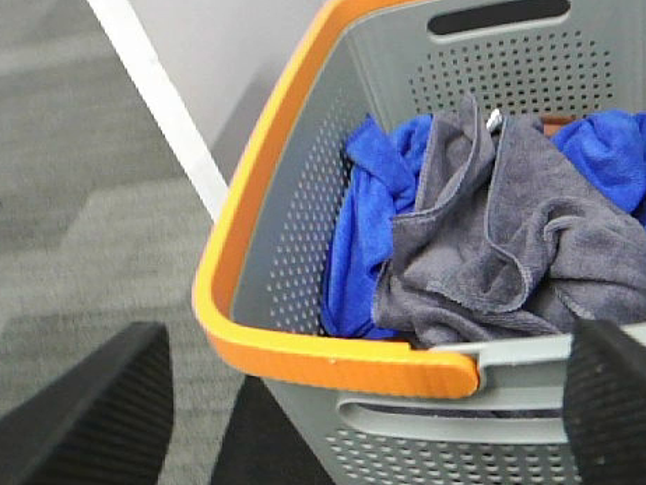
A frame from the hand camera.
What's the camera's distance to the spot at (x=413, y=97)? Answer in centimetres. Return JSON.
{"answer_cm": 60.4}

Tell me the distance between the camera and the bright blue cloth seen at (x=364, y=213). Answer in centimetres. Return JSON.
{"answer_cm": 50.0}

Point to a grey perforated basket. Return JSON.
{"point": [511, 470]}

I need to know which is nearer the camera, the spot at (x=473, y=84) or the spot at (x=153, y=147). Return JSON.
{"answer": "spot at (x=473, y=84)"}

